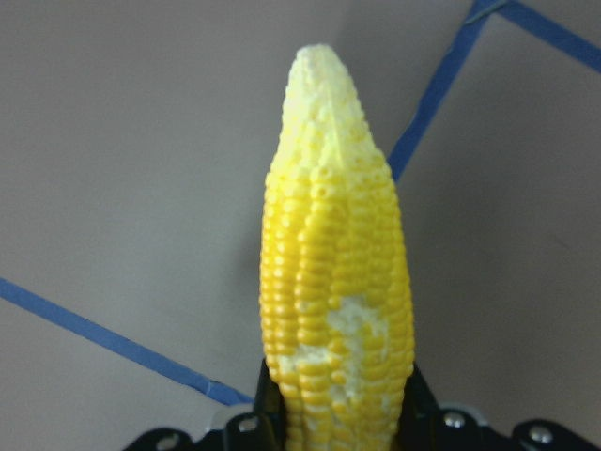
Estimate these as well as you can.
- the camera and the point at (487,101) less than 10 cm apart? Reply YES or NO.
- NO.
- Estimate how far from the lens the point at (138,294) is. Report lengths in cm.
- About 23.1 cm from the camera.
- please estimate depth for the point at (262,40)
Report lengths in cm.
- Approximately 21.5 cm.
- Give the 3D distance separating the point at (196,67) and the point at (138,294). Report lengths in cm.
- Straight line: 12.1 cm.
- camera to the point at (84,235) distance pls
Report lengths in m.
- The point at (84,235) sits about 0.227 m away.
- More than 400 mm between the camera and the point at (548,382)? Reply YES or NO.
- NO.
